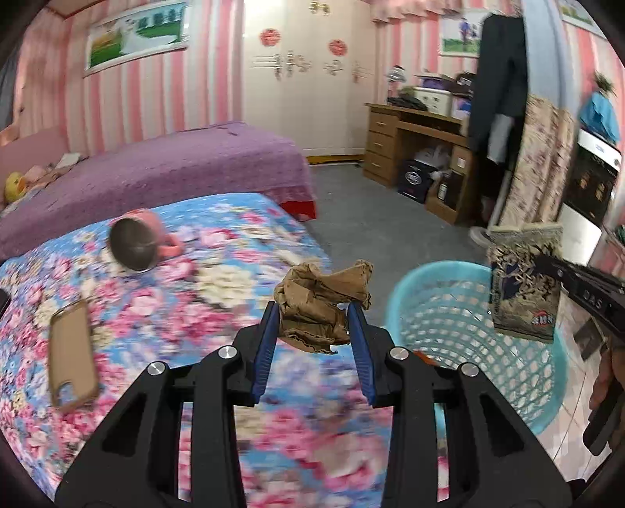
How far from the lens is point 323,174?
2.239 m

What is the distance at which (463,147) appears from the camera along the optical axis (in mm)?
1249

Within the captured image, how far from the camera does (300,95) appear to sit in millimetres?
2081

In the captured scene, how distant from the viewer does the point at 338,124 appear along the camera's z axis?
2.415m

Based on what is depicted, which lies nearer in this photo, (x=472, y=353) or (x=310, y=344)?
(x=310, y=344)

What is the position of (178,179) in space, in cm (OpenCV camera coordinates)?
(-52.1, -27.0, 81.2)

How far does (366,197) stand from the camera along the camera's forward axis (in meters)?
1.799

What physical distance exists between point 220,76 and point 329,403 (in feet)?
9.877

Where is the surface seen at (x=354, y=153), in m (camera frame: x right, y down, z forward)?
(0.507, -1.135, 2.694)

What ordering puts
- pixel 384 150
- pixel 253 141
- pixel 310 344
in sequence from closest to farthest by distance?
pixel 310 344 → pixel 253 141 → pixel 384 150

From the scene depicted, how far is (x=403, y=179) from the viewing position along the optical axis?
1.871 m

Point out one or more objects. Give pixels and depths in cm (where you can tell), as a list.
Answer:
- pink mug (139,244): 27.0 cm
- crumpled brown paper wad (318,309): 11.9 cm
- tan phone case (72,358)

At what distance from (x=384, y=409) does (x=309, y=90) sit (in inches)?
102.21

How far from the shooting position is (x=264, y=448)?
0.118 metres

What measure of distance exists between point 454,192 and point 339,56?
1.885m

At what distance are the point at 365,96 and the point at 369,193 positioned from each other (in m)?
1.397

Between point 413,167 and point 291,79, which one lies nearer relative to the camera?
point 413,167

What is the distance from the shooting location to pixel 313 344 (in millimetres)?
121
